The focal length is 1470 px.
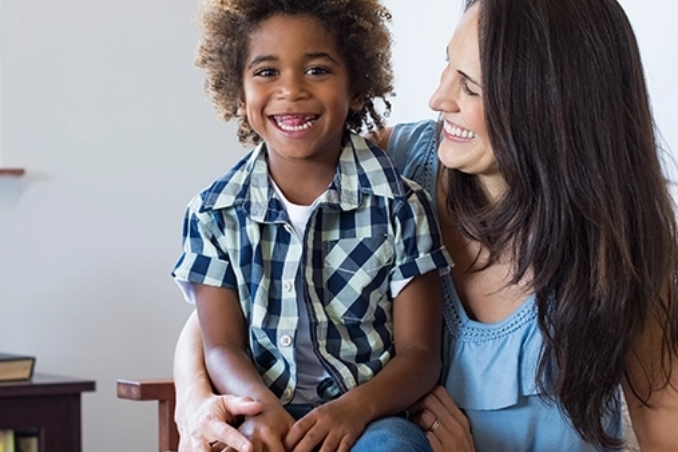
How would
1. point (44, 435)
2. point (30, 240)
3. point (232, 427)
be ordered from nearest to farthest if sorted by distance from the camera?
point (232, 427) → point (44, 435) → point (30, 240)

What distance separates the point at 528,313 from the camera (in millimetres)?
1594

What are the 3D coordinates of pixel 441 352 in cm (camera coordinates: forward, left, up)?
(169, -12, -15)

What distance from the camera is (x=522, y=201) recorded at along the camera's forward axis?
61.7 inches

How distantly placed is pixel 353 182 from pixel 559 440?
1.23 feet

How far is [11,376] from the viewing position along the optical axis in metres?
2.60

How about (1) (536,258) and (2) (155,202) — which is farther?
(2) (155,202)

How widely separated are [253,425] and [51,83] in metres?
1.77

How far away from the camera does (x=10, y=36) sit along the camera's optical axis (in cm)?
304

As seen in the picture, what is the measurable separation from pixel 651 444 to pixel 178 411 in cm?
54

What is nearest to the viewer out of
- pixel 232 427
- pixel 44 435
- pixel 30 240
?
pixel 232 427

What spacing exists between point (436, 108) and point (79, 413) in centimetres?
125

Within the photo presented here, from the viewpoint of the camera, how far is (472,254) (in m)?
1.70

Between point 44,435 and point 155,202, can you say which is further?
point 155,202

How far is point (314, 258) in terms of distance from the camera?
169 cm

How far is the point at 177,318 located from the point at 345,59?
60.9 inches

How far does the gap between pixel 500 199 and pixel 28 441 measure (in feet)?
4.30

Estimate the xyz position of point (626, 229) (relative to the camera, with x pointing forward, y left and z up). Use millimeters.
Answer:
(1522, -297, -3)

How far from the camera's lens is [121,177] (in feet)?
10.4

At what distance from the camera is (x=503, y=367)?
160 centimetres

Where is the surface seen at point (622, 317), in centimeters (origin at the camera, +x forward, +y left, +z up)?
(150, -29, -9)

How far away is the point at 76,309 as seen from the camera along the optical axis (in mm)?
3131
